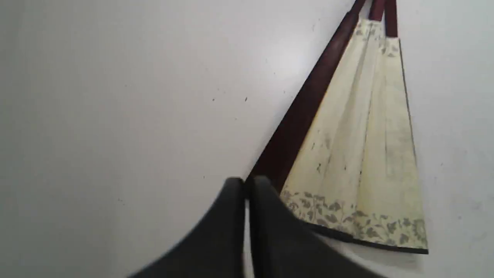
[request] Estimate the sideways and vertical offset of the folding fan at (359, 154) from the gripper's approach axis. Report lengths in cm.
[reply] right by 9.9, down by 6.1
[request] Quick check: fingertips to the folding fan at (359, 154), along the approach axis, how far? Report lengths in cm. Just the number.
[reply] 16.4
